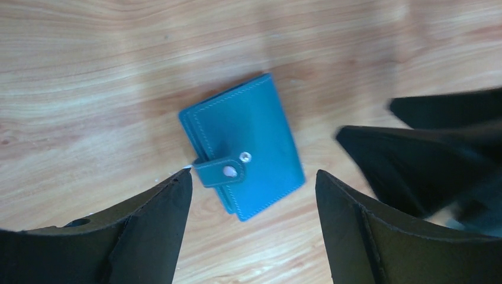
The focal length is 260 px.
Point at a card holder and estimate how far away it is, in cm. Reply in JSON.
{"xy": [232, 157], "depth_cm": 18.6}
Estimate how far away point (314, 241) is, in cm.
28.5
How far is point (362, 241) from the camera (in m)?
0.085
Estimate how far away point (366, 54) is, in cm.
24.1
